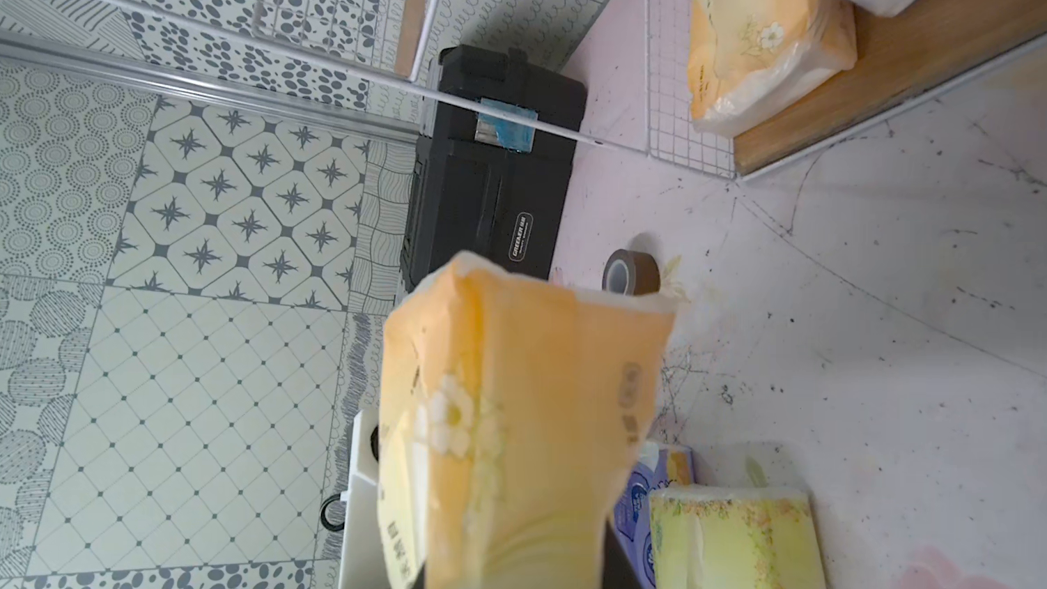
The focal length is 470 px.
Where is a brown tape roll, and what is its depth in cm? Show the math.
Location: (630, 270)
Endpoints: (604, 272), (659, 272)
Apparent size = 659 - 604 = 55 px
Physical size: about 5.2 cm
Depth = focal length * physical size / apparent size = 470 * 5.2 / 55 = 44.4 cm
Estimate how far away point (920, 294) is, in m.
0.226
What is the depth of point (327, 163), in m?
0.852
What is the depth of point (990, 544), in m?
0.192
